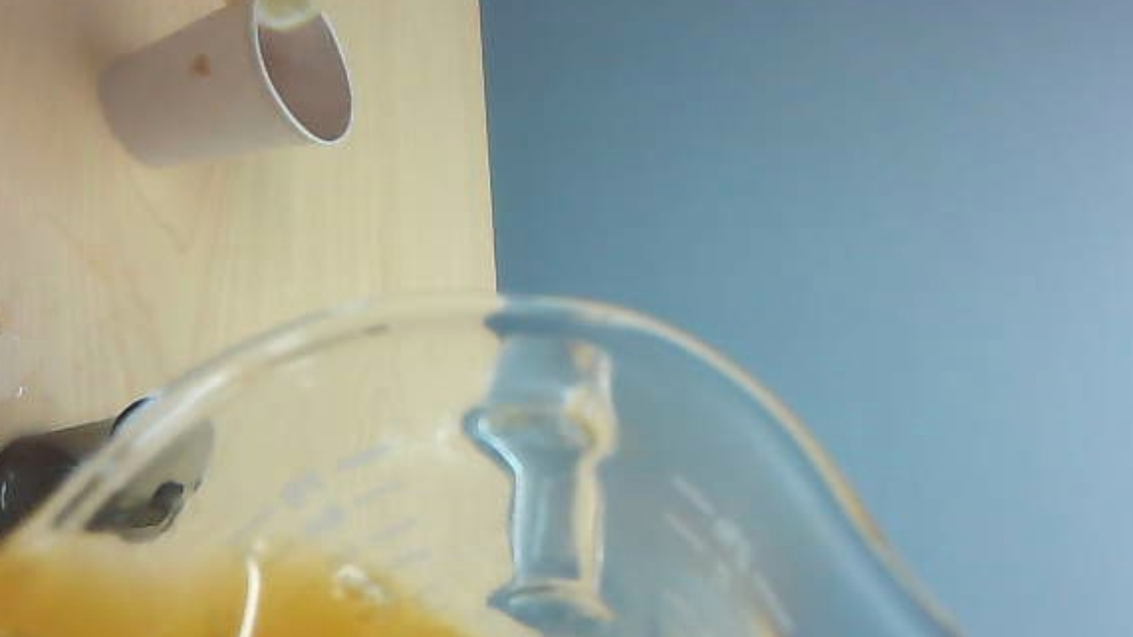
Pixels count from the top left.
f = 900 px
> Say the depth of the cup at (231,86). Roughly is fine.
It's roughly 39cm from the lens.
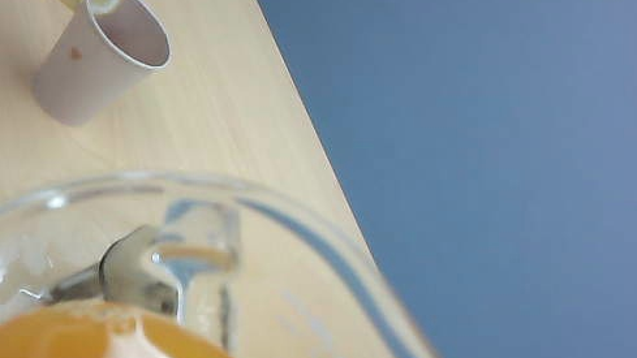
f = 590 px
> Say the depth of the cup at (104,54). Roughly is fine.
It's roughly 40cm from the lens.
